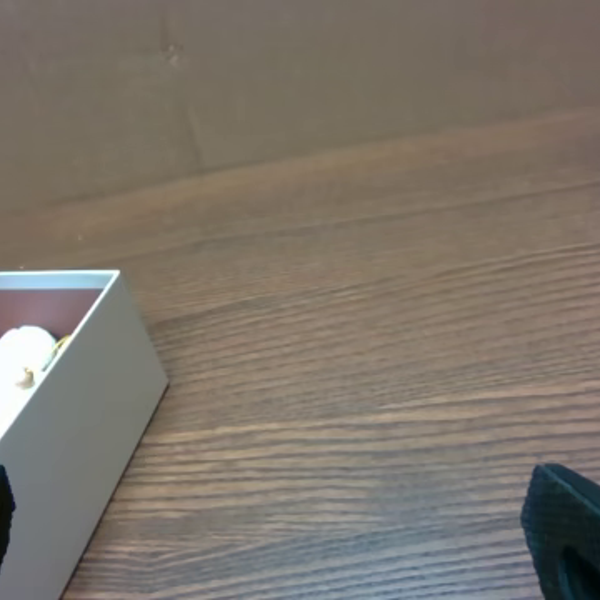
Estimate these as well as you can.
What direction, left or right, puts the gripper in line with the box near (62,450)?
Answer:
I'd say left.
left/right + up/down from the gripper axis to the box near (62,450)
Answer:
Go 3.7 inches left and 4.0 inches down.
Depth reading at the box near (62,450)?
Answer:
10.1 inches or so.
